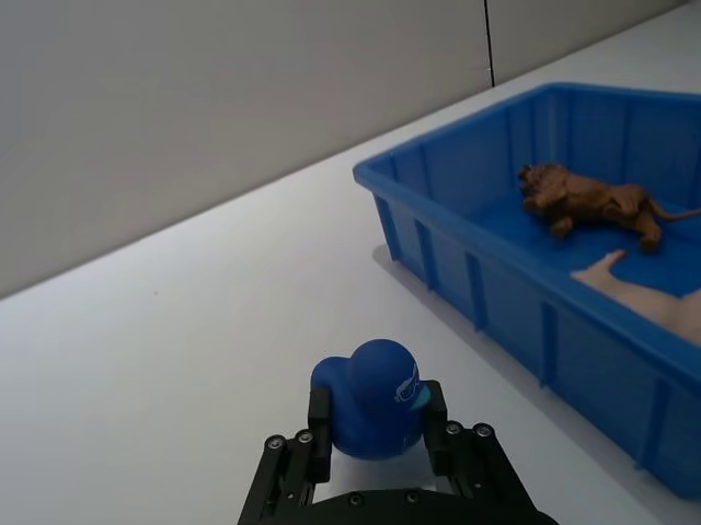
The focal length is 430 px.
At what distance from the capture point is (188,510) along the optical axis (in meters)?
0.185

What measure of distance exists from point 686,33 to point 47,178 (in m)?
0.790

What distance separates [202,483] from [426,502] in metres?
0.126

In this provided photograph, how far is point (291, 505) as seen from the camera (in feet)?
0.402

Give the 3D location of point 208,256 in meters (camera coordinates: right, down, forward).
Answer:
(-0.126, 0.000, 0.380)

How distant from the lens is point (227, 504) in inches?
7.19

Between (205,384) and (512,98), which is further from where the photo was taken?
(512,98)

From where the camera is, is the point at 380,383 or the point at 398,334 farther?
the point at 398,334

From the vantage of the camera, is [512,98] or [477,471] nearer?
[477,471]

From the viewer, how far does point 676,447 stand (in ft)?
0.446

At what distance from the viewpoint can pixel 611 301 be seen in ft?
0.430

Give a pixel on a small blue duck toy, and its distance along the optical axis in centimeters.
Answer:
(371,397), 14.9 centimeters

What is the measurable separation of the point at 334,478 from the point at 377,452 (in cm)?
4.4

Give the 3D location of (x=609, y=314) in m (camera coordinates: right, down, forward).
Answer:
(0.077, 0.017, 0.127)

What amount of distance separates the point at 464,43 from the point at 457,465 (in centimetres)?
55.4

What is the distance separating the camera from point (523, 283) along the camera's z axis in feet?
0.506

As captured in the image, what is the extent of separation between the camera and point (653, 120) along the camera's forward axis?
25.6 centimetres

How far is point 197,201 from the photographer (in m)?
0.485
